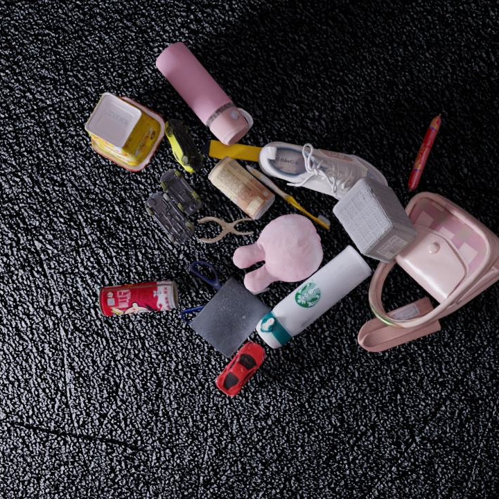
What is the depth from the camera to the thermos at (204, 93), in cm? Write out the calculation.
Edge pixels: (162, 51), (242, 137)
Actual size across the line of sight: about 21.3 cm
Apparent size = sqrt((242 - 162)^2 + (137 - 51)^2) = 117 px
Focal length: about 640 px
Depth = focal length * actual size / apparent size = 640 * 21.3 / 117 = 116.5 cm
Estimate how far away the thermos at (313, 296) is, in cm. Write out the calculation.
Edge pixels: (262, 339), (362, 258)
Actual size across the line of sight: about 22.9 cm
Apparent size = sqrt((362 - 262)^2 + (339 - 258)^2) = 129 px
Depth = focal length * actual size / apparent size = 640 * 22.9 / 129 = 113.6 cm
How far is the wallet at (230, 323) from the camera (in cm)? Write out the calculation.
Edge pixels: (251, 292), (208, 342)
Actual size across the line of sight: about 11.9 cm
Apparent size = sqrt((251 - 208)^2 + (342 - 292)^2) = 66 px
Depth = focal length * actual size / apparent size = 640 * 11.9 / 66 = 115.4 cm
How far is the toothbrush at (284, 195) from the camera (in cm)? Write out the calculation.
Edge pixels: (246, 168), (329, 227)
Actual size across the line of sight: about 18.7 cm
Apparent size = sqrt((329 - 246)^2 + (227 - 168)^2) = 102 px
Depth = focal length * actual size / apparent size = 640 * 18.7 / 102 = 117.3 cm
